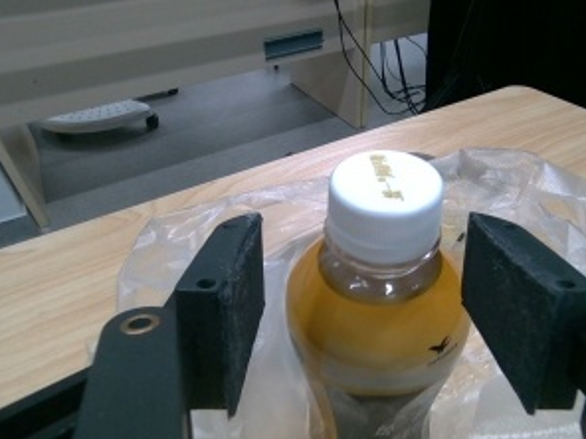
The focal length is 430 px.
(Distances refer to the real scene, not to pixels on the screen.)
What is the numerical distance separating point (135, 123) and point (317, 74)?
0.79 metres

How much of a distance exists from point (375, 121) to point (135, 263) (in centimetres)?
160.5

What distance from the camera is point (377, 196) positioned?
0.10m

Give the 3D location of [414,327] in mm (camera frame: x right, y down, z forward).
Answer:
(33, 29, 114)

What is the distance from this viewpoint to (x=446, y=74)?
55.28 inches

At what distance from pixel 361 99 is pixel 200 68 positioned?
621 mm

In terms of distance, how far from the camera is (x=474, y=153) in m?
0.26

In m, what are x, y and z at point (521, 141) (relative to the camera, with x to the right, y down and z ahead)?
(0.241, -0.082, 0.437)

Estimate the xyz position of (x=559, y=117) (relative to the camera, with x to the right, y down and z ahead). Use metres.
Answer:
(0.305, -0.117, 0.472)

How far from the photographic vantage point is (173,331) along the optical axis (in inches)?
2.55

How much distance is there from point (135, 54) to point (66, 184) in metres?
0.56

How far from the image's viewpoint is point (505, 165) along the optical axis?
0.829ft

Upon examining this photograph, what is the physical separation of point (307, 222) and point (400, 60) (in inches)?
64.58

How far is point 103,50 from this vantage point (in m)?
1.17

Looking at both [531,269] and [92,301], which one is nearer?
[531,269]

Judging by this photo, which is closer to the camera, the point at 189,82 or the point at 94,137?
the point at 189,82

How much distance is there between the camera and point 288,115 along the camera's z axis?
181.5 centimetres

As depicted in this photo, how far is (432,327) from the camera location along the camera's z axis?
0.377 ft

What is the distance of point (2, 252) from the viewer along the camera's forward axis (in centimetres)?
35.1

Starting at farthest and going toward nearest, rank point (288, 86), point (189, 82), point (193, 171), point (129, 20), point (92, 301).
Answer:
point (288, 86) > point (193, 171) > point (189, 82) > point (129, 20) > point (92, 301)

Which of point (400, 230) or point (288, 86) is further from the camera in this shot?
point (288, 86)

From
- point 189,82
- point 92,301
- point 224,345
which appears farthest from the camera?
point 189,82

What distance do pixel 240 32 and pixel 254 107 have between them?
23.18 inches
